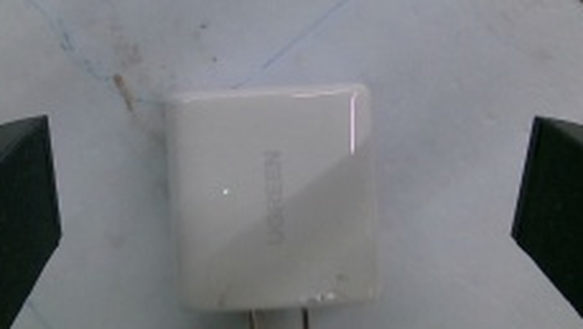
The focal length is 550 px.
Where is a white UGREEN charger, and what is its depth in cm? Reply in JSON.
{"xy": [271, 182], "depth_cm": 12.2}
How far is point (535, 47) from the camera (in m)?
0.148
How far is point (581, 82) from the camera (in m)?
0.148
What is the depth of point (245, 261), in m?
0.122
